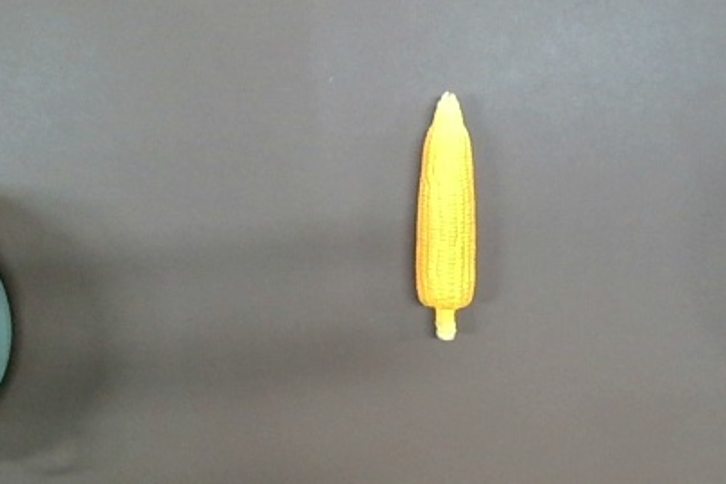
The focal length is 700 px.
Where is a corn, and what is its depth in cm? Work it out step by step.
Location: (444, 258)
Edges: (445, 94), (445, 339)
Apparent size = 339 - 94 = 245 px
Physical size ~ 20.9 cm
Distance from the camera = focal length * physical size / apparent size = 700 * 20.9 / 245 = 59.7 cm
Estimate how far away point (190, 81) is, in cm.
59.3
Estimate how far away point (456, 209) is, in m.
0.57
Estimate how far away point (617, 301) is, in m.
0.63
